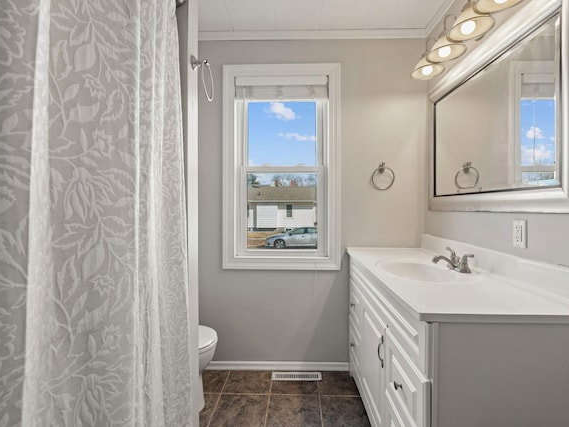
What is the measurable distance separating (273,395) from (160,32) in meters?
1.99

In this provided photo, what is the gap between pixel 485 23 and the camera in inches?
53.2

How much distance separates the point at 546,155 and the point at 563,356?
2.25 ft

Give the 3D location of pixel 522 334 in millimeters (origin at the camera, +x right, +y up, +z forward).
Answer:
(693, -352, 890)

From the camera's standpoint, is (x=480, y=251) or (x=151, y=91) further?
(x=480, y=251)

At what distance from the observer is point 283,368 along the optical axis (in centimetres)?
223

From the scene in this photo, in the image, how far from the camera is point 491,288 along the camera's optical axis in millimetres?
1164

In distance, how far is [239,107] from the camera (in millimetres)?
2337

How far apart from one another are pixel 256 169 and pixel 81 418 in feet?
6.36

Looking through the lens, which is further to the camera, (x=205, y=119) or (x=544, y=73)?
(x=205, y=119)

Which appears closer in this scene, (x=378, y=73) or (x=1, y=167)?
(x=1, y=167)

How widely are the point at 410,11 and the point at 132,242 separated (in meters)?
2.24

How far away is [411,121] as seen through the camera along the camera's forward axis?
7.17 ft

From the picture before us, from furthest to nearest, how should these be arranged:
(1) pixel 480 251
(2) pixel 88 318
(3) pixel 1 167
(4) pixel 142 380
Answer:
1. (1) pixel 480 251
2. (4) pixel 142 380
3. (2) pixel 88 318
4. (3) pixel 1 167

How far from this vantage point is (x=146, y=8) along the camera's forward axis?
0.72 meters

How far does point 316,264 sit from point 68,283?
1847mm

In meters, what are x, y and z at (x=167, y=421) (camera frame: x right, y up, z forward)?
(-0.32, -0.58, 0.87)

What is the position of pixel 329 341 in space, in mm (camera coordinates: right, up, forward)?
(326, -924, 2231)

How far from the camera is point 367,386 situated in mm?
1632

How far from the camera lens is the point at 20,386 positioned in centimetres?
38

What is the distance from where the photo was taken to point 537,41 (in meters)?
1.16

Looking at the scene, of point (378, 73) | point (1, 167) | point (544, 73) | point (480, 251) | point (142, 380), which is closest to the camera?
point (1, 167)

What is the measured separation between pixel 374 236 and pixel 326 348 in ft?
2.89
